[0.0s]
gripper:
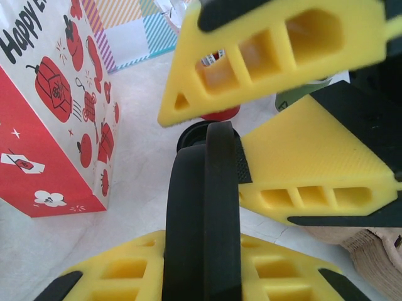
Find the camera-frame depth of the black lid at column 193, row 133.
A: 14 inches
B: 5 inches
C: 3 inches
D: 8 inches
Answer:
A
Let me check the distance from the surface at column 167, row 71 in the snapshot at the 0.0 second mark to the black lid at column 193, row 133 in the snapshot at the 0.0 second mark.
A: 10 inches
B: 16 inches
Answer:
A
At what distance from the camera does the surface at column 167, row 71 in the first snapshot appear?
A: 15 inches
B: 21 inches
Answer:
B
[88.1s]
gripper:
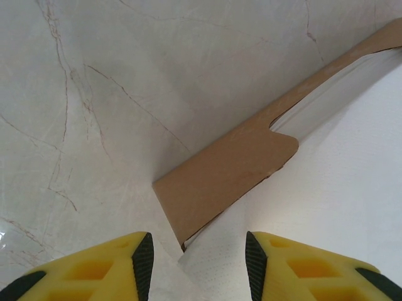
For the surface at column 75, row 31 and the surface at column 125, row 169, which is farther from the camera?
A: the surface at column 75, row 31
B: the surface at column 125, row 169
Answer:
B
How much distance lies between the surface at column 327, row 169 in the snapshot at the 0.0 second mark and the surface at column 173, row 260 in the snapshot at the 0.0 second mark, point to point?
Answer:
2 inches.
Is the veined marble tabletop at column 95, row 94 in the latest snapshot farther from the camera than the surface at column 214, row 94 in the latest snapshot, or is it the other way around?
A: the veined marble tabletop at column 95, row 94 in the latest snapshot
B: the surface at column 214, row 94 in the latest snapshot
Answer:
B
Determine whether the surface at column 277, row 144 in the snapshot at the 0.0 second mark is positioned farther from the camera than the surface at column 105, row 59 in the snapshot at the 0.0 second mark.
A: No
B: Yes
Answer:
A
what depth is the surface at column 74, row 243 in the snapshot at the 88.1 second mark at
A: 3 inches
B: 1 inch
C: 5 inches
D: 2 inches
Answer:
C
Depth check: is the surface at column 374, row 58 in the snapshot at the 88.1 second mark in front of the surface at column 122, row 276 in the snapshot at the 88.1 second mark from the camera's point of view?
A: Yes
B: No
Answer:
B
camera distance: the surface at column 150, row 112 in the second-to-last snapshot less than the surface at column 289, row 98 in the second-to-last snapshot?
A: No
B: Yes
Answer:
A
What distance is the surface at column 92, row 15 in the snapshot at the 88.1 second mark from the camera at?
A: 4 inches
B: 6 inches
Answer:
A
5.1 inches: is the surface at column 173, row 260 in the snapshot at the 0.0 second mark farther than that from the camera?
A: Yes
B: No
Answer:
B
